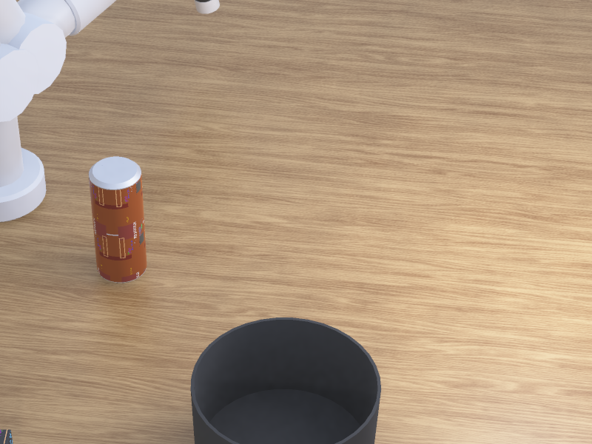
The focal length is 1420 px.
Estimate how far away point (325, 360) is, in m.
1.348
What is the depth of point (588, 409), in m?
1.378
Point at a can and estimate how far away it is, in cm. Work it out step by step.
Position in the image: (118, 219)
Edges: (114, 156), (121, 283)
Size in the image = √((121 - 114)² + (283 - 156)²) = 127 px
Physical size ≈ 13.9 cm
Depth = focal length × physical size / size in the image = 1420 × 13.9 / 127 = 155.4 cm
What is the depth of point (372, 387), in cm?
129.4
